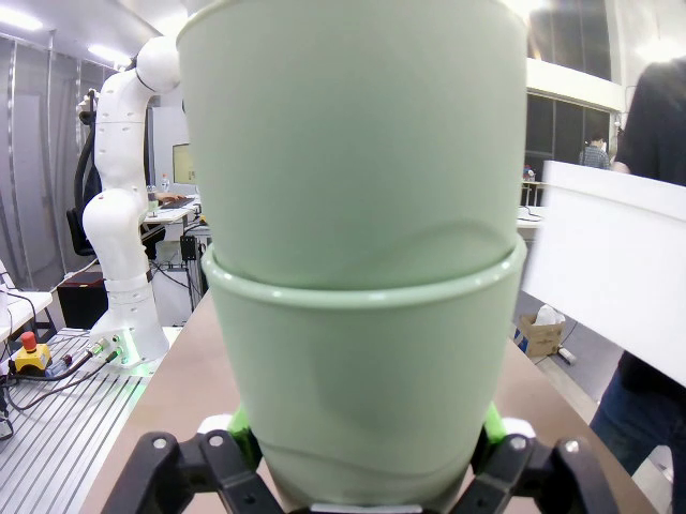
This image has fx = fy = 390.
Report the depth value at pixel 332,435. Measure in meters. 0.081 meters
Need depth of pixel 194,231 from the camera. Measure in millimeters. 2252 millimeters
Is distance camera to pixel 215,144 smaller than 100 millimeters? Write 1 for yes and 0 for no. 1
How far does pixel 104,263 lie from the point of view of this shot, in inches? 27.9 inches
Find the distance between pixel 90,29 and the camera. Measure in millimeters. 2637 millimeters
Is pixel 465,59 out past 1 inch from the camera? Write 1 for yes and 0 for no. 1
